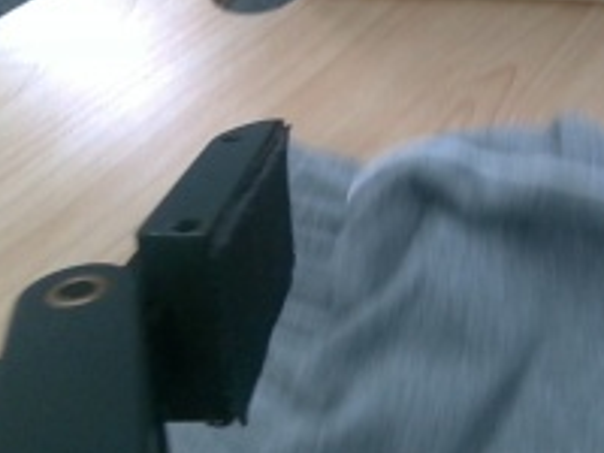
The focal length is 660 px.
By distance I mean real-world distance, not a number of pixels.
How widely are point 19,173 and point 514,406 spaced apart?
0.688 feet

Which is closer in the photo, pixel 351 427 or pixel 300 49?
pixel 351 427

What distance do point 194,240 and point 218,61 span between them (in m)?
0.23

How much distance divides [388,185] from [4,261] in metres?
0.14

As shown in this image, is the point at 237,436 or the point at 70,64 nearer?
the point at 237,436

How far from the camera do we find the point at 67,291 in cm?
8.2

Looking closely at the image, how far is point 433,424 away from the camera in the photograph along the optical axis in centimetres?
19.1

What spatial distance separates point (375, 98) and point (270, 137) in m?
0.17

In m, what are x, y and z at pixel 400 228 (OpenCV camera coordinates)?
(0.035, 0.000, 0.228)

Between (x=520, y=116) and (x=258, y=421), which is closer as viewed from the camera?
(x=258, y=421)

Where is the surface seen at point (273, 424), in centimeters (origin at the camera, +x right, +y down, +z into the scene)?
(-0.7, 5.8, 20.3)

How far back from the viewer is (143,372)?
0.07 m

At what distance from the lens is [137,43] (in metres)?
0.31

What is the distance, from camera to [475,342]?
0.20m

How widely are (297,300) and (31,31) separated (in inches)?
8.03

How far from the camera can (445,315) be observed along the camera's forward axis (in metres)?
0.21

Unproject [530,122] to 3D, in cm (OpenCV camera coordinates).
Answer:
(8.8, -4.0, 24.0)

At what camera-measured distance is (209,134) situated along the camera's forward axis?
0.27 m

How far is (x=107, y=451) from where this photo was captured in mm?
60

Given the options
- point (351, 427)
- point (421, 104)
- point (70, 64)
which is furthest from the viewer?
point (70, 64)

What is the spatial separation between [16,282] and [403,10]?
0.19 m

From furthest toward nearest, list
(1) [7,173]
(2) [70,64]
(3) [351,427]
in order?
(2) [70,64], (1) [7,173], (3) [351,427]

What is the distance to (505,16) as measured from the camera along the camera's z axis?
27.3cm
